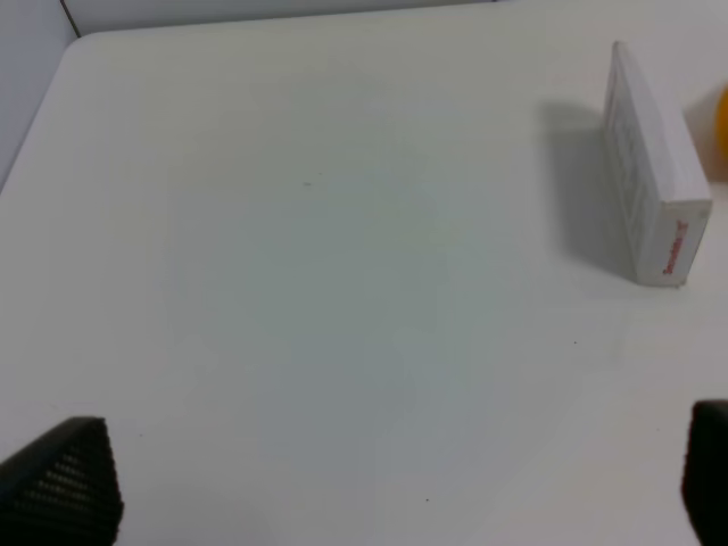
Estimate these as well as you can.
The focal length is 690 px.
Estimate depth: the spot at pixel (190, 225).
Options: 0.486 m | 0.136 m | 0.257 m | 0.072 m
0.486 m
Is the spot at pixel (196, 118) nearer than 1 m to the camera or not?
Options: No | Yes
Yes
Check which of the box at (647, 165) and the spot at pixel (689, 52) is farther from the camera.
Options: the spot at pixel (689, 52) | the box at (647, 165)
the spot at pixel (689, 52)
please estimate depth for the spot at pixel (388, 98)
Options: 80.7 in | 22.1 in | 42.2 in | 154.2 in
22.1 in
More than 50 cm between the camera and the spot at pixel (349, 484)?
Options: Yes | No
No
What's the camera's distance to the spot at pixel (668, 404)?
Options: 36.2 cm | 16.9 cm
36.2 cm
